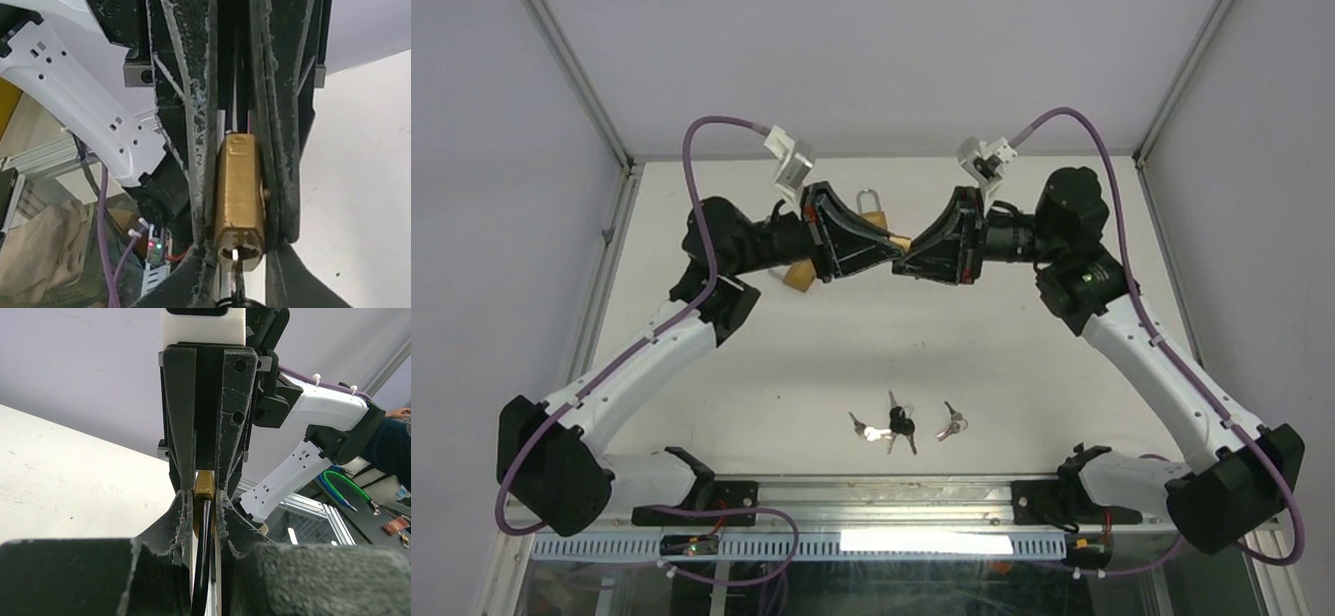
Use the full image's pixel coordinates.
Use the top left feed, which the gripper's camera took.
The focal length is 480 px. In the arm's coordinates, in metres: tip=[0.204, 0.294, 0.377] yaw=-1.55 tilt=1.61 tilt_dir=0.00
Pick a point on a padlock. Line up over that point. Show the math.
Padlock: pixel (238, 193)
Spot straight below the gripper: (244, 241)
Gap right in the image ≈ 0.013 m
Gap up in the image ≈ -0.013 m (as if seen from straight overhead; perspective puts the point's pixel above the landing spot)
Image right, in the arm's axes = (cos(yaw), sin(yaw)) = (cos(-1.55), sin(-1.55)) = (0.021, -1.000)
Image up, in the arm's axes = (-sin(yaw), cos(yaw)) = (1.000, 0.021)
Move = gap right * image right + gap up * image up = 0.013 * (0.021, -1.000) + (-0.013) * (1.000, 0.021) = (-0.013, -0.013) m
New position = tip + move = (0.204, 0.294) + (-0.013, -0.013) = (0.191, 0.281) m
Length of the move = sqrt((-0.013)^2 + (-0.013)^2) = 0.018 m
Lined up to begin with (within 0.02 m)? 0.018 < 0.02, so yes
